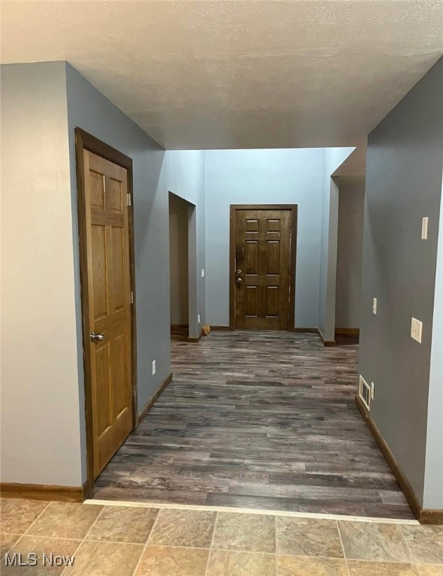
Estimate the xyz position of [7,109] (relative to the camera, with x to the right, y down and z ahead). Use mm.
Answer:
(-1113, -930, 2035)

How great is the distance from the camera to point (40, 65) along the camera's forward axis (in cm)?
200

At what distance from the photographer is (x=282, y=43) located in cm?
177

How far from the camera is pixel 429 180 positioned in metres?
2.05

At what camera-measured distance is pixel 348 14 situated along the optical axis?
155cm

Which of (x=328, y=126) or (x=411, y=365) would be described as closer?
(x=411, y=365)

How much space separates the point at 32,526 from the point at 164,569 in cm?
77

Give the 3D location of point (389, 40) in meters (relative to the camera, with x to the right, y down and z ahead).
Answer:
(0.75, -1.10, 1.74)

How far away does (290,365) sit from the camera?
4797 millimetres

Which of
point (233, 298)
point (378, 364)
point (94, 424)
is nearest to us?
point (94, 424)

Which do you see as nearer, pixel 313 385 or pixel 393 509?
pixel 393 509

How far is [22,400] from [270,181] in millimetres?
5139

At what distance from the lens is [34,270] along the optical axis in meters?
2.11

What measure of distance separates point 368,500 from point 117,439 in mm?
1684

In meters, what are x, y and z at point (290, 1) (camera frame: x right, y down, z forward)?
(0.26, -1.08, 1.47)

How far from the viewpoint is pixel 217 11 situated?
5.02ft

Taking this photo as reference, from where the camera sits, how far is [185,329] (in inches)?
262

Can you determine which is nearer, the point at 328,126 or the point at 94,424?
the point at 94,424

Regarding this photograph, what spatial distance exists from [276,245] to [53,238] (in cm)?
478

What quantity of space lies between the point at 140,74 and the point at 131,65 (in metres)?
0.11

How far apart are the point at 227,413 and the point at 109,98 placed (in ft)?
8.58

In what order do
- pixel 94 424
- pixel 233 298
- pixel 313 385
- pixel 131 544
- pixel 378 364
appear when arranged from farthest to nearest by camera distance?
pixel 233 298, pixel 313 385, pixel 378 364, pixel 94 424, pixel 131 544

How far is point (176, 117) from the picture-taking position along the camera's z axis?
112 inches
